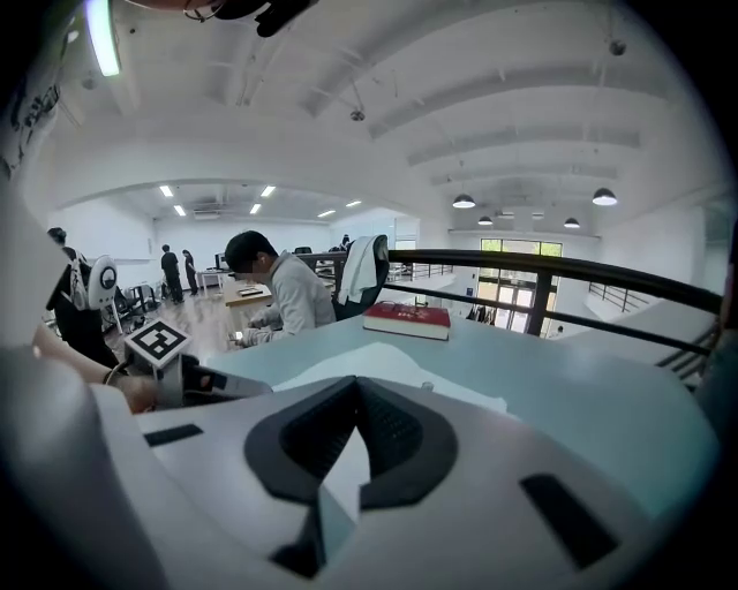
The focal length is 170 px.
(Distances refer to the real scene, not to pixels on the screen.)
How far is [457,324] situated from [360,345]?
358 millimetres

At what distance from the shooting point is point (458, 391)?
0.879ft

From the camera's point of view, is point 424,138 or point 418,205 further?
point 418,205

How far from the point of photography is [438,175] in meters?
4.325

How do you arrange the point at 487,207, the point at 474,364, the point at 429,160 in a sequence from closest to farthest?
1. the point at 474,364
2. the point at 429,160
3. the point at 487,207

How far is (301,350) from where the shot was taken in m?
0.442

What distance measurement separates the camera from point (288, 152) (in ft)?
7.492

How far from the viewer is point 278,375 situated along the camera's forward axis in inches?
13.38

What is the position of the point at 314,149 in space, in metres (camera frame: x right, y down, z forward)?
(-0.850, -2.620, 2.533)

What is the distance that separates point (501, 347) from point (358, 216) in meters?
5.530

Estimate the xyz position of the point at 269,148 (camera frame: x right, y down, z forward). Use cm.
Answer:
(-145.1, -231.2, 205.9)

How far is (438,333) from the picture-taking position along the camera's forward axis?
1.564ft

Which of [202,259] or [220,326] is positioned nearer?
[220,326]

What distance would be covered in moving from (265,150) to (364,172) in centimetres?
206.2

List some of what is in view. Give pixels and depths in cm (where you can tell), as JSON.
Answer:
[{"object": "red book", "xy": [407, 319], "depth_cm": 52.4}, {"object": "black railing", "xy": [555, 272]}]

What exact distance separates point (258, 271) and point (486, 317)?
7068 millimetres

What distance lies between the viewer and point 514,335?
0.454 m

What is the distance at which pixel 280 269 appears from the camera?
751mm
